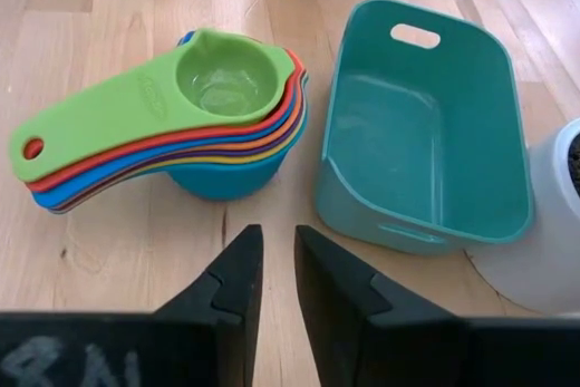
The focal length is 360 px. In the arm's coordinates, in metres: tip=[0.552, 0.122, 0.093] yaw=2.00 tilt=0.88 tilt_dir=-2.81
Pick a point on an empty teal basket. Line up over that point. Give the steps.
Empty teal basket: pixel (424, 131)
Spot straight below the gripper: (243, 306)
Gap right in the picture ≈ 0.132 m
Gap up in the picture ≈ 0.125 m
Picture right, in the arm's axes = (cos(yaw), sin(yaw)) = (cos(2.00), sin(2.00)) = (-0.416, 0.909)
Picture up, in the arm's axes = (-sin(yaw), cos(yaw)) = (-0.909, -0.416)
Move = gap right × picture right + gap up × picture up = 0.132 × (-0.416, 0.909) + 0.125 × (-0.909, -0.416) = (-0.169, 0.068) m
New position = tip + move = (0.552, 0.122) + (-0.169, 0.068) = (0.383, 0.190) m
Distance to move = √((-0.169)² + 0.068²) = 0.182 m
Lined up before moving (within 0.02 m)? 0.182 ≥ 0.02, so no
